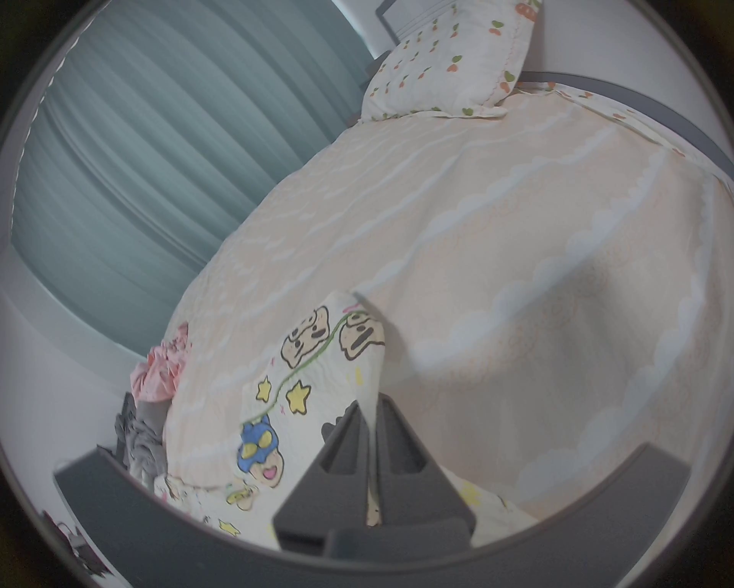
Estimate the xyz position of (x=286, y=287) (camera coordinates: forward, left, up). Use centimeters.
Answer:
(22.3, 9.4, 0.8)

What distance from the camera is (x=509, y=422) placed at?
0.064m

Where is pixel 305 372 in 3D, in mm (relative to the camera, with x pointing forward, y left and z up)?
(113, 37, -48)

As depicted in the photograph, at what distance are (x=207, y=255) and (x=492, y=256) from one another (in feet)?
5.307

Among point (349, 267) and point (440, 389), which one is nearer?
point (440, 389)

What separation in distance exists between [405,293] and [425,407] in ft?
0.228

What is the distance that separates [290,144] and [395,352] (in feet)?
4.256

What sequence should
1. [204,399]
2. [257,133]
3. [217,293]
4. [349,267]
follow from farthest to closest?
[257,133] → [217,293] → [204,399] → [349,267]

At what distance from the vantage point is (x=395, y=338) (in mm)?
115

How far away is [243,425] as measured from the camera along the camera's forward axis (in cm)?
12.6

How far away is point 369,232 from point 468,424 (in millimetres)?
174

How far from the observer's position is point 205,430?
173mm

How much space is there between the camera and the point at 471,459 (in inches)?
2.52

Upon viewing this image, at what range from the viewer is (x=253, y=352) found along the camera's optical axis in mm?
193

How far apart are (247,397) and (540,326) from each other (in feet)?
0.683

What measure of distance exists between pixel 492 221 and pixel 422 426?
0.440ft

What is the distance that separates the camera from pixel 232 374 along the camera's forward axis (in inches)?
7.70

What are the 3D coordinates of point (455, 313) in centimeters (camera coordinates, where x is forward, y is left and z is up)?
(10.3, -4.9, -1.0)

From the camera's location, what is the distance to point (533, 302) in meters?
0.083

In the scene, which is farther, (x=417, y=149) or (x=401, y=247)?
(x=417, y=149)

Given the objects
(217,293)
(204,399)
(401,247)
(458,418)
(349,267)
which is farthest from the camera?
(217,293)

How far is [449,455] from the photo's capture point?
7.0 cm
